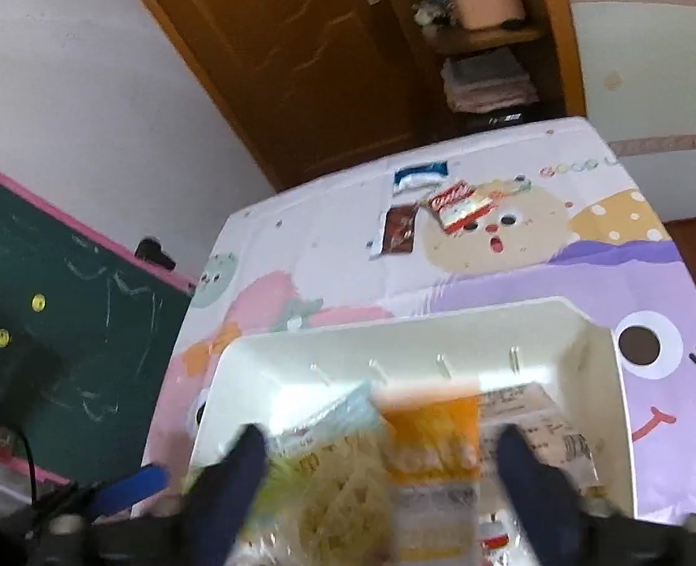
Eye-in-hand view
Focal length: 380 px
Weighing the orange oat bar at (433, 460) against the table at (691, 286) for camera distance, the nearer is the orange oat bar.
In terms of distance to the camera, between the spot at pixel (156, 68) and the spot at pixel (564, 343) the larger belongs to the spot at pixel (156, 68).
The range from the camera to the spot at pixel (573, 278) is 319 mm.
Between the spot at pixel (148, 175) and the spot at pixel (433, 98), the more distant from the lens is the spot at pixel (433, 98).
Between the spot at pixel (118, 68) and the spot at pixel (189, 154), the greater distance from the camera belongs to the spot at pixel (189, 154).
